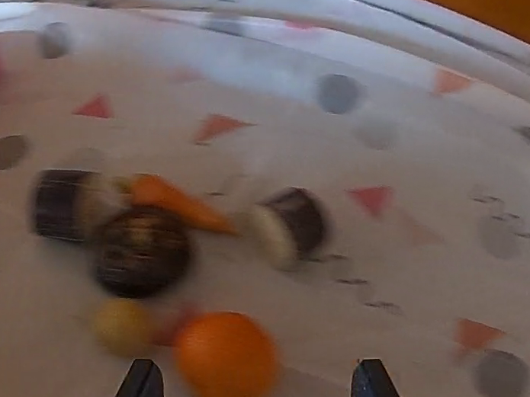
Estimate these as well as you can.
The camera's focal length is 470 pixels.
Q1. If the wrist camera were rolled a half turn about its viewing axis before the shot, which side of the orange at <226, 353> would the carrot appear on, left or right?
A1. right

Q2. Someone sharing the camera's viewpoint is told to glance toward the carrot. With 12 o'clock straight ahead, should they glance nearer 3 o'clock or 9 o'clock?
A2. 9 o'clock

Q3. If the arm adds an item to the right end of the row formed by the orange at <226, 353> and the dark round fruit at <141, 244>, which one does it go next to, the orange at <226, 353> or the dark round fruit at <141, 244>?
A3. the orange

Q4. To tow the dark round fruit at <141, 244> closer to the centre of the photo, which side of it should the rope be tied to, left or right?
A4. right

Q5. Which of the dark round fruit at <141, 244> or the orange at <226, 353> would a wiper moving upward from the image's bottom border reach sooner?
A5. the orange

